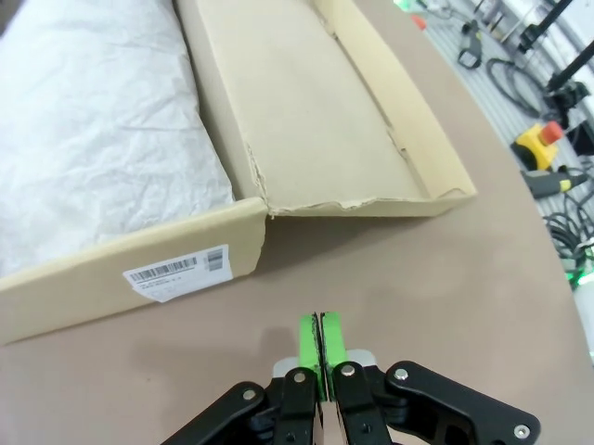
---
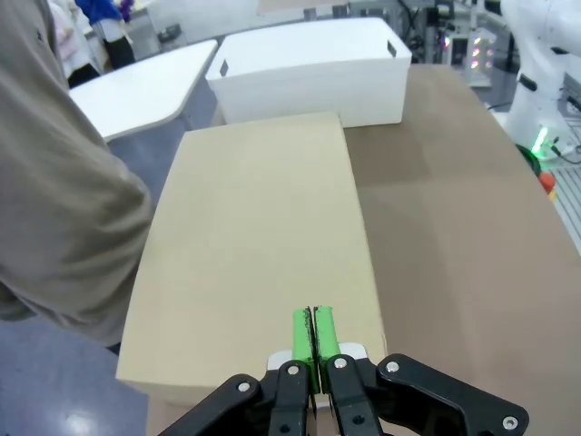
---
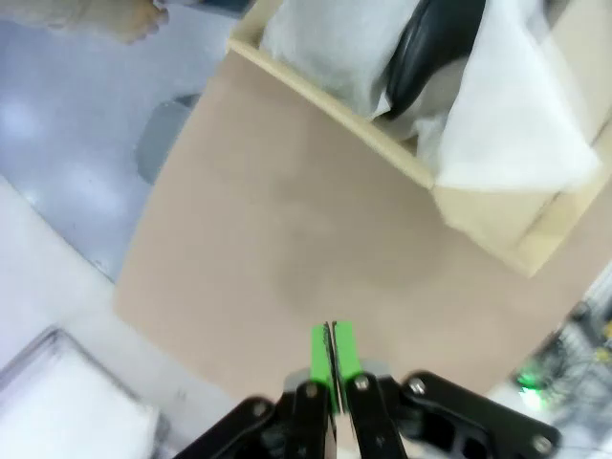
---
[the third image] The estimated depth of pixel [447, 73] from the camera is 9 inches.
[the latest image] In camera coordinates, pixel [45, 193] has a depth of 56 inches.
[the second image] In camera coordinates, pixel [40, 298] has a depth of 12 inches.
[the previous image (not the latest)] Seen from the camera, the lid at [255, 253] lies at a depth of 11 inches.
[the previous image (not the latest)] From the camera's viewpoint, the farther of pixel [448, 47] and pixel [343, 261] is pixel [448, 47].
